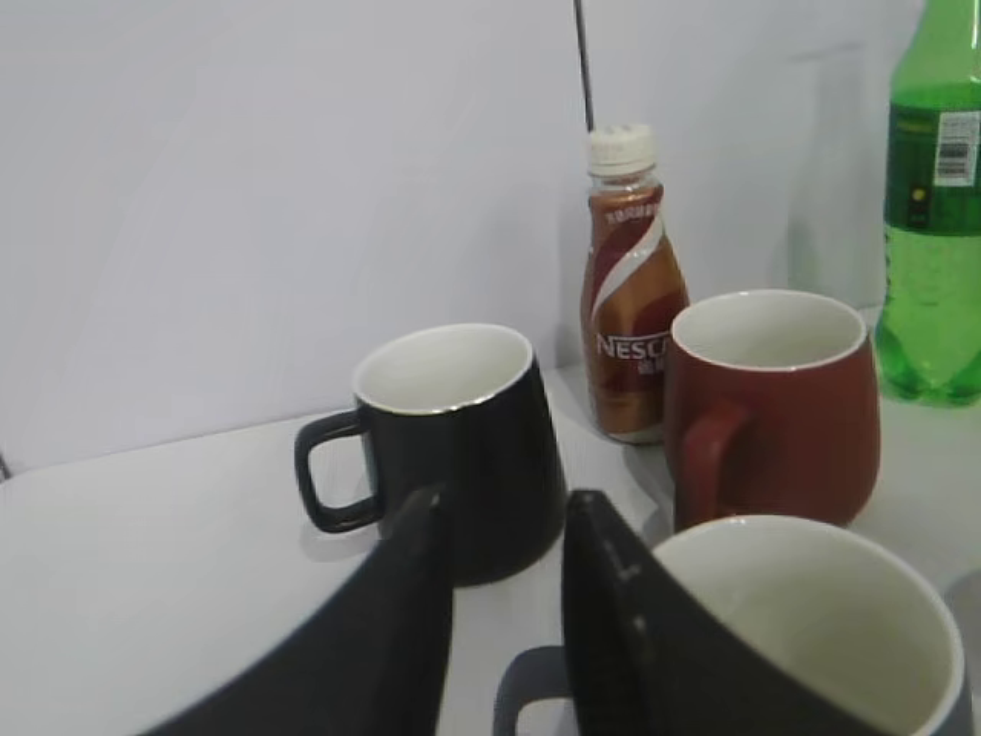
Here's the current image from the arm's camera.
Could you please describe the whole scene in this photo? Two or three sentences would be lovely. A black mug, a red mug and another mug with a dark handle, all white inside, sit on a white surface in front of a plain pale wall. Behind them are a brown Nescafé bottle with a white cap and, at the right edge, a green plastic bottle. Two dark, blurry gripper fingers reach in from the bottom.
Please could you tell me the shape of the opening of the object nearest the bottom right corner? Round, seen as an oval.
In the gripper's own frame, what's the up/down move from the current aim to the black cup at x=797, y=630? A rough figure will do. 74 millimeters down
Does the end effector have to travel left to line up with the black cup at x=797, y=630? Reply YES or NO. NO
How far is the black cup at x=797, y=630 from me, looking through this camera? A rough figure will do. 207 millimeters
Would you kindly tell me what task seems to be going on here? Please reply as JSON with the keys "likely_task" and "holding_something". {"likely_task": "approaching mugs and bottles on a table, possibly to pick one up", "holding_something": "not clearly"}
